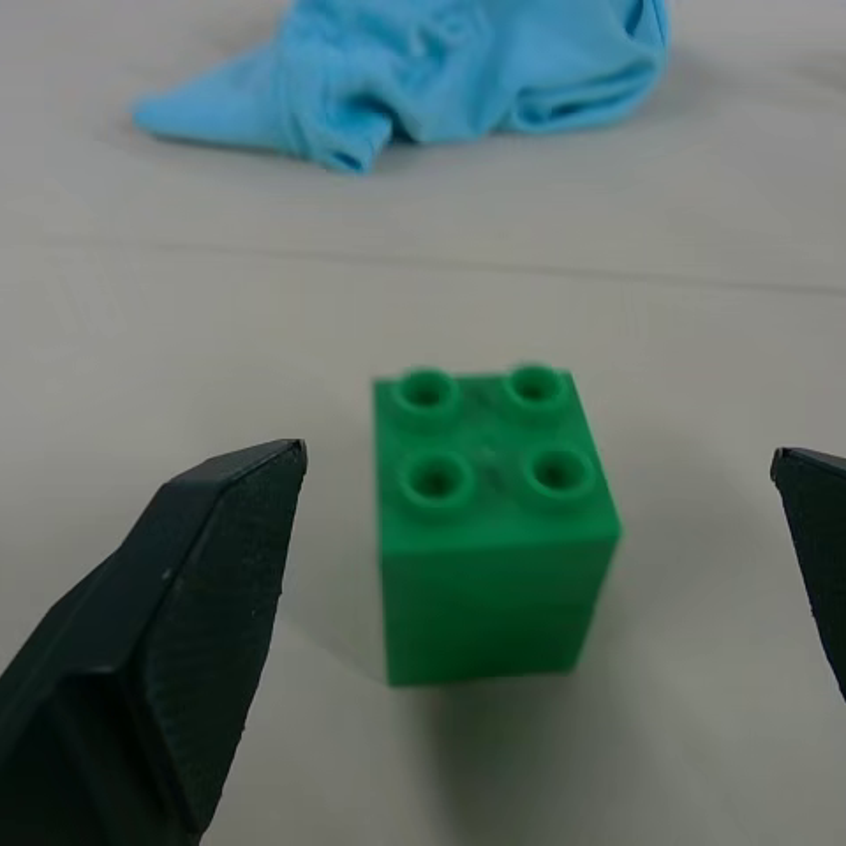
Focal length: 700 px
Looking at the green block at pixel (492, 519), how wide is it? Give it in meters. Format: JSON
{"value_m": 0.030}
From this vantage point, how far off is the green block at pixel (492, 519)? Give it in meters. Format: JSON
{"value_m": 0.089}
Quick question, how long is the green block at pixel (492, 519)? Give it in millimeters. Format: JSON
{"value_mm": 48}
